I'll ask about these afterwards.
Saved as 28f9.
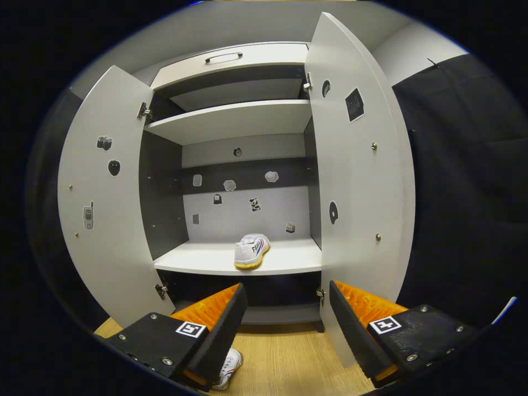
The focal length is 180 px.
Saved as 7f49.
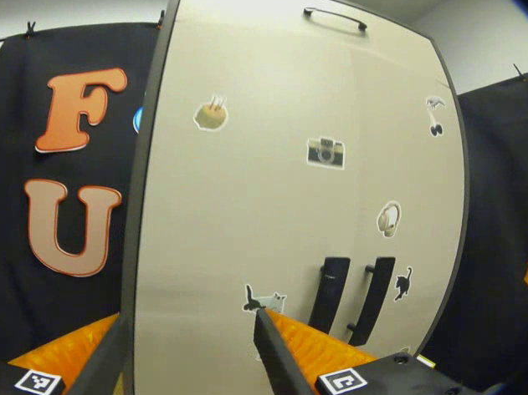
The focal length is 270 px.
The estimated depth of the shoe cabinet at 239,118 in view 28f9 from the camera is 48.3 centimeters.
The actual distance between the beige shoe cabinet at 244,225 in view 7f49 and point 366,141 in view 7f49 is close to 21.5 centimeters.
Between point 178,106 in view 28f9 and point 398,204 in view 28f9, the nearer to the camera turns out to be point 398,204 in view 28f9.
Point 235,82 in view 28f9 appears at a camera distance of 47.8 centimeters.
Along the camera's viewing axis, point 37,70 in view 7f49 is 55.9 centimeters out.
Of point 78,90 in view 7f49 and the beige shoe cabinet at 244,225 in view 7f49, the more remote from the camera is point 78,90 in view 7f49.
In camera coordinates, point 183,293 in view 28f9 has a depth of 52.7 centimeters.
